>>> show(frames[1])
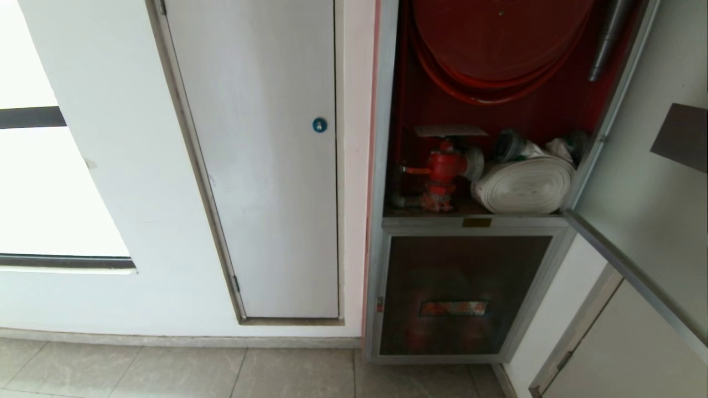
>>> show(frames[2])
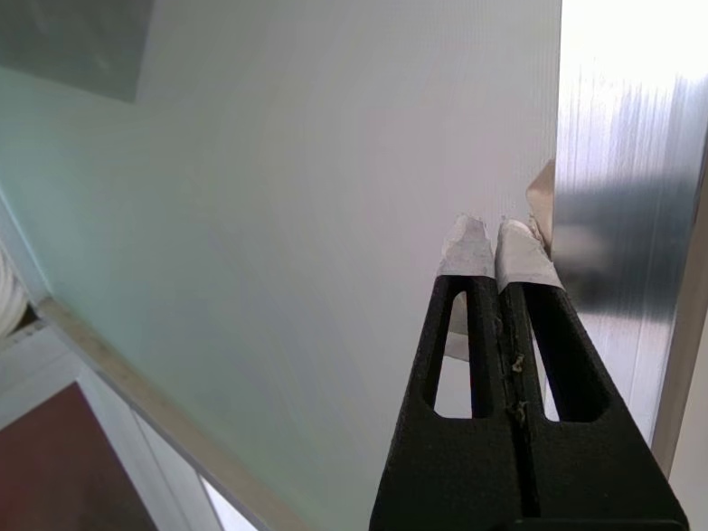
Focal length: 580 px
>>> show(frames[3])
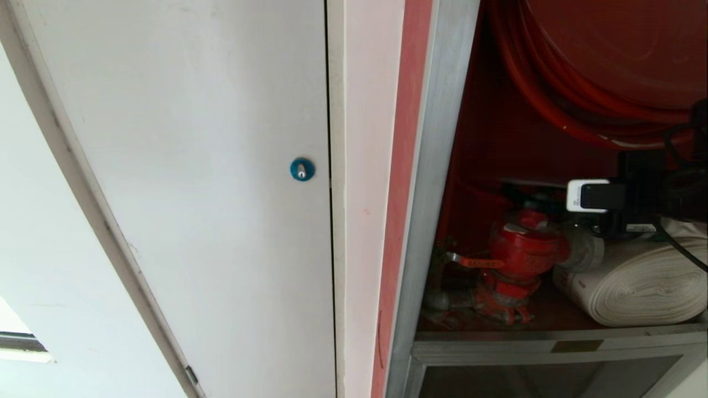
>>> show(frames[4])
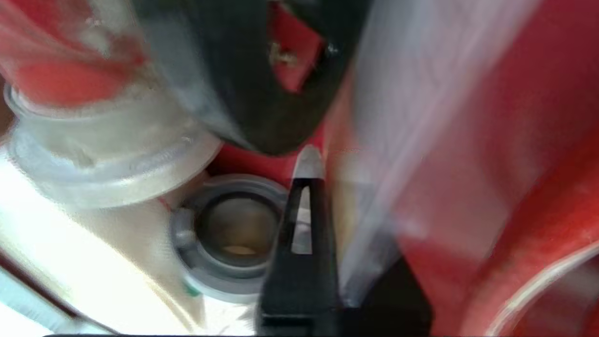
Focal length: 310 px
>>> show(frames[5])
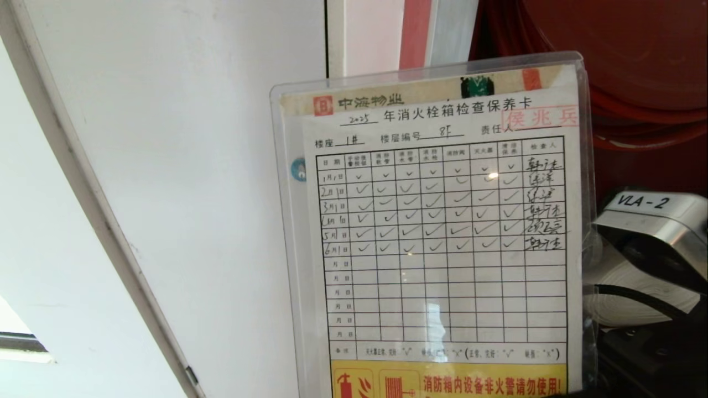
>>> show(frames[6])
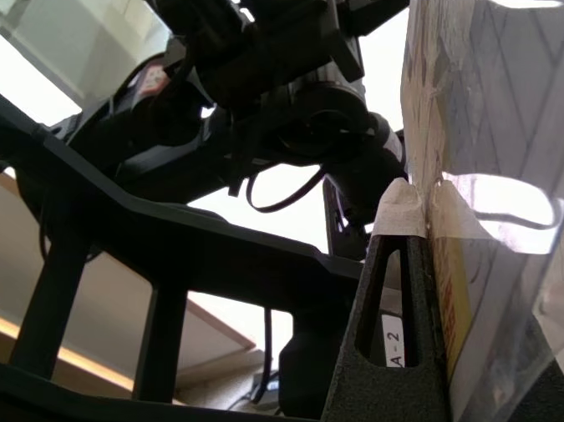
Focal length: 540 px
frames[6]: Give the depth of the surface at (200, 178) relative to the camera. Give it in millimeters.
490mm.

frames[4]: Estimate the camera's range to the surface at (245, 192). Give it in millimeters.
259mm.

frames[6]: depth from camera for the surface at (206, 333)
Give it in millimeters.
1323mm.

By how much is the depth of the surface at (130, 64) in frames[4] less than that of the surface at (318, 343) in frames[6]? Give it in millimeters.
126mm.

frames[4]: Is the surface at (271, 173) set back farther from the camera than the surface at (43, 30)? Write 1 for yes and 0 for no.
1

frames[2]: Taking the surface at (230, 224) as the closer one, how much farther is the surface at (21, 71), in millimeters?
76mm.

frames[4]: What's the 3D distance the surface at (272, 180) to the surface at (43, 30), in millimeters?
191mm.

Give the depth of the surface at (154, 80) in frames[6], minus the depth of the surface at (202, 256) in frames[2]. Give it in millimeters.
69mm.

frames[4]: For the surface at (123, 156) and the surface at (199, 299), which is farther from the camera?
The surface at (199, 299).

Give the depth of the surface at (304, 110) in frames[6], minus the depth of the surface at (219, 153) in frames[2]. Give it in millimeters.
108mm.

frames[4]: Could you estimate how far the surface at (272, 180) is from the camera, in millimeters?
267mm.

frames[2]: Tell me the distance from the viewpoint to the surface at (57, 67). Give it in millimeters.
391mm.

